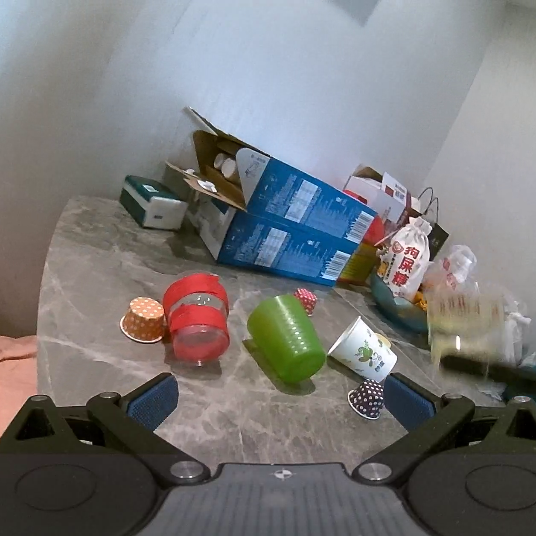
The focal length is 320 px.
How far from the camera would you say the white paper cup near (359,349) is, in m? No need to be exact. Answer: 0.39
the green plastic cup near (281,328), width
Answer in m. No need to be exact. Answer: 0.06
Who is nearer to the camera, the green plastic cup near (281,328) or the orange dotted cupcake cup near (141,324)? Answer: orange dotted cupcake cup
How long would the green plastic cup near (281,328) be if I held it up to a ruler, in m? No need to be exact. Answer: 0.10
